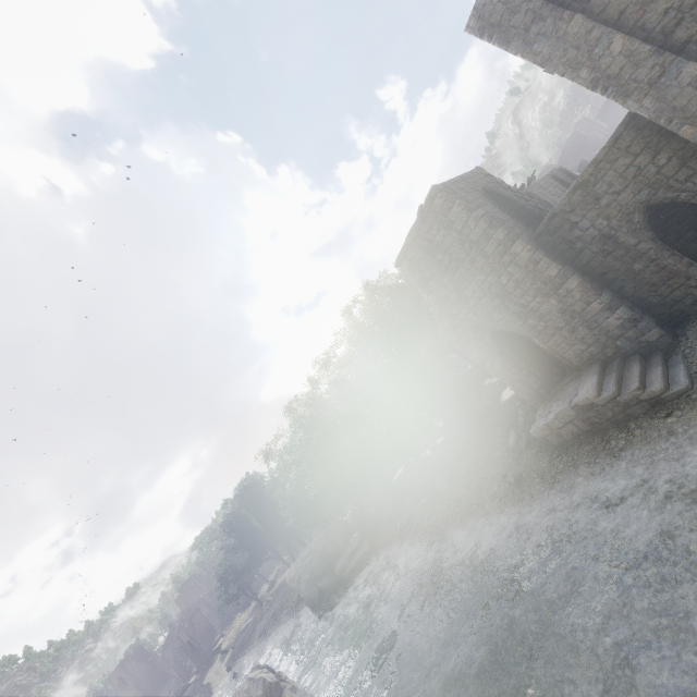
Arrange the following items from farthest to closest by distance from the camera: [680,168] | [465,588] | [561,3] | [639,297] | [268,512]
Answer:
[268,512], [465,588], [639,297], [680,168], [561,3]

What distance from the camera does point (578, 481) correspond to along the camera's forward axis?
42.1 feet

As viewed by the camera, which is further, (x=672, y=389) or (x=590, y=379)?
(x=590, y=379)

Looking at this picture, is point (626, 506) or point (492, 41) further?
point (492, 41)

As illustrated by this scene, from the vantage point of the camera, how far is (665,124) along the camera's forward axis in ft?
33.0

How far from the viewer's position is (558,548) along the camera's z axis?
38.9 feet

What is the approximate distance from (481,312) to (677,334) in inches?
273

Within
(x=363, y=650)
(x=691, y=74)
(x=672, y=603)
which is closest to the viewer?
(x=672, y=603)

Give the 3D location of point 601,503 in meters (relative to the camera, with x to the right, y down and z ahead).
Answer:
(8.29, 5.08, 11.41)

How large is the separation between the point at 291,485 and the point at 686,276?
34.7 metres

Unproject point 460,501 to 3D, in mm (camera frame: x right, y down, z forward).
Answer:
(6206, 8507, 19375)

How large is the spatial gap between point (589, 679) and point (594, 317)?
11.3 meters

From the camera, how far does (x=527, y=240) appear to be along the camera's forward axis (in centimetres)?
1430

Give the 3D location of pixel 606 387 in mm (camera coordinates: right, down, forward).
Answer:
(9487, 1424, 12836)

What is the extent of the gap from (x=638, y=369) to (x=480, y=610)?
34.5 feet

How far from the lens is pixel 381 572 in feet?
76.9

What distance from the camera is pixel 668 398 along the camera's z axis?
11422mm

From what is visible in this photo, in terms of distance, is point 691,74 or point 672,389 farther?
point 672,389

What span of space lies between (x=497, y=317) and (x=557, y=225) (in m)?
4.32

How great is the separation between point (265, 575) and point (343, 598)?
174 feet

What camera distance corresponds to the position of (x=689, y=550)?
844cm

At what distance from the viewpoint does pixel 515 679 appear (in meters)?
10.1

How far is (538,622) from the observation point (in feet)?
35.1
